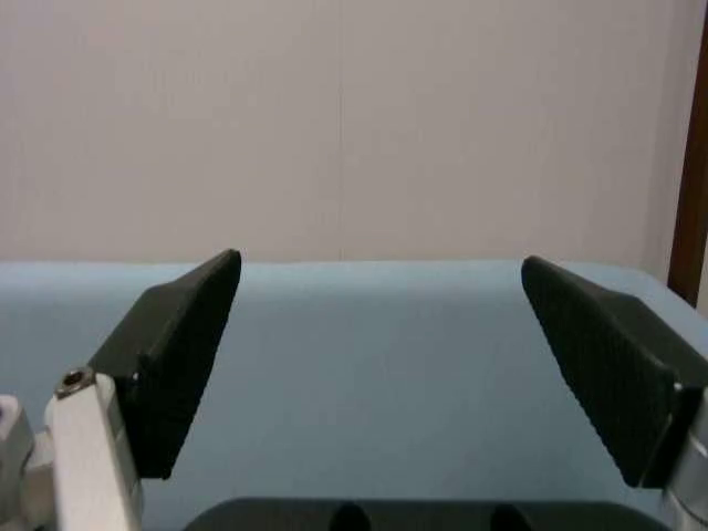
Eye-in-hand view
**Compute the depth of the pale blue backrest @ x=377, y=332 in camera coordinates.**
33.9 centimeters

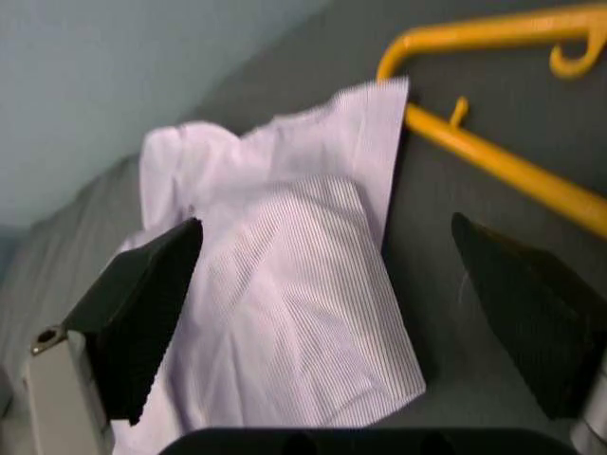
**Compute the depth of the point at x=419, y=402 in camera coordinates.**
16.7 centimeters

